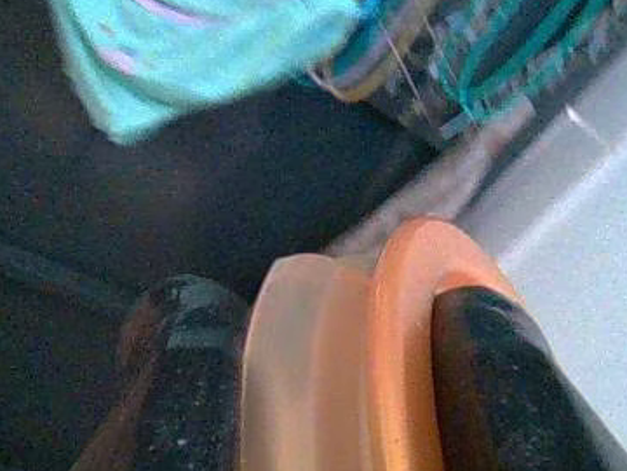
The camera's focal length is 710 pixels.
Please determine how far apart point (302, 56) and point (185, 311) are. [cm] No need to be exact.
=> 41 cm
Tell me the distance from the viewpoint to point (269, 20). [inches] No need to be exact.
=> 18 in
